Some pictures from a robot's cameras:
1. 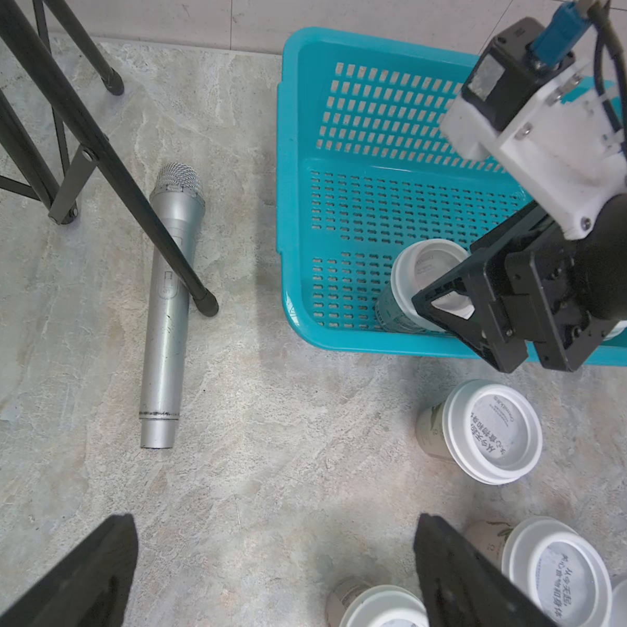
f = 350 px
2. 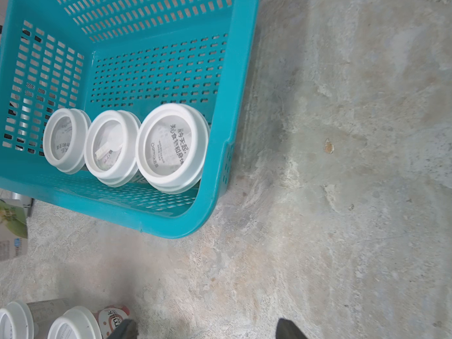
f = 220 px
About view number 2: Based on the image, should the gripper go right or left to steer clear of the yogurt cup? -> right
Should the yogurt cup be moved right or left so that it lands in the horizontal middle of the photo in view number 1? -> left
